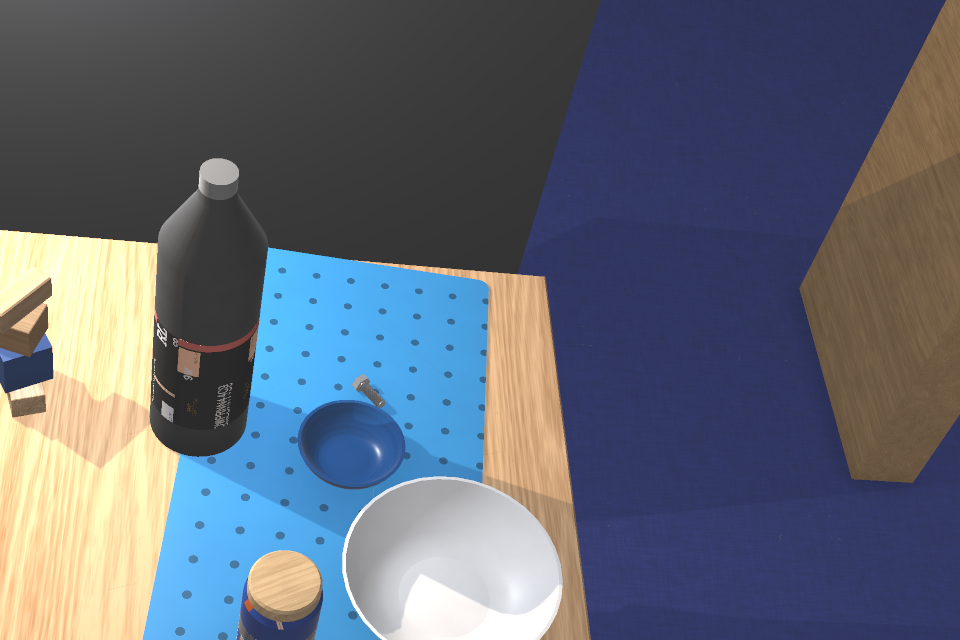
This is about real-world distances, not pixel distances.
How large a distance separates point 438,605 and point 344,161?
55.1cm

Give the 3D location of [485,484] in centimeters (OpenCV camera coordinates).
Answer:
(0.5, 15.3, 140.3)

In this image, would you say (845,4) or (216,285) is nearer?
(216,285)

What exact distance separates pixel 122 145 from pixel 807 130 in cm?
176.4

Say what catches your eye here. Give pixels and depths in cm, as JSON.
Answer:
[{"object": "bottle", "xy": [206, 316], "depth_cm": 121.9}, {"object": "bolt", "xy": [368, 390], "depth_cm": 143.2}]

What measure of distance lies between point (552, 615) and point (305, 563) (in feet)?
0.728

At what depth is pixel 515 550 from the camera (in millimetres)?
1330

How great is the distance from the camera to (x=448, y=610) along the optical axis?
1.298 metres

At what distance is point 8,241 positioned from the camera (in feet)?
4.885

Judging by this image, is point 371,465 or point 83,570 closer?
point 83,570

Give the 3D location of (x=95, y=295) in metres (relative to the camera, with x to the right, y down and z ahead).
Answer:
(-0.373, -0.024, 1.464)

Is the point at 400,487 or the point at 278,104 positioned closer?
the point at 400,487

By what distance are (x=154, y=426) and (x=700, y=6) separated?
85.36 inches

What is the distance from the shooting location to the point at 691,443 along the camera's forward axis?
7.935 ft

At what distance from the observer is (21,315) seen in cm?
129.3

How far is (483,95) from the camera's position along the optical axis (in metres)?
1.583

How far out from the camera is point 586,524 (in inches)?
89.51

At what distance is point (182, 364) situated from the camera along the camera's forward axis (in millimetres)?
1267
